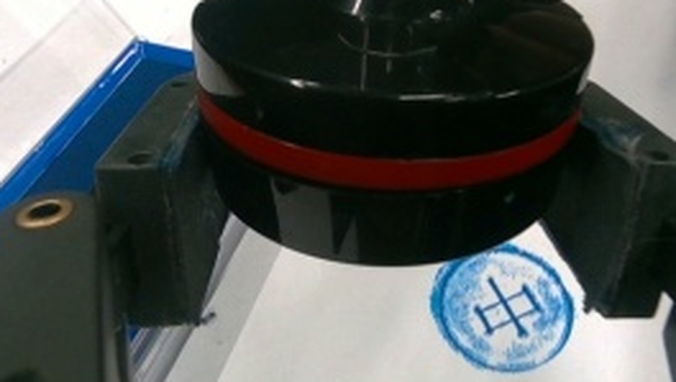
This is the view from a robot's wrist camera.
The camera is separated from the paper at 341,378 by 0.17 m.
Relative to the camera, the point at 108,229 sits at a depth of 0.07 m.
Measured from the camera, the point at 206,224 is 0.09 m away.
